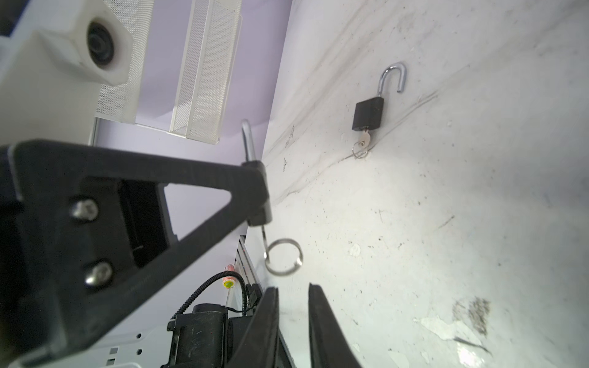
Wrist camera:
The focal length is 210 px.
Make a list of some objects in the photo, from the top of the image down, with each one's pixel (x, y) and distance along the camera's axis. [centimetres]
1. white mesh basket: [198, 110]; 40.5 cm
2. black padlock: [367, 115]; 21.3 cm
3. silver key: [359, 149]; 23.2 cm

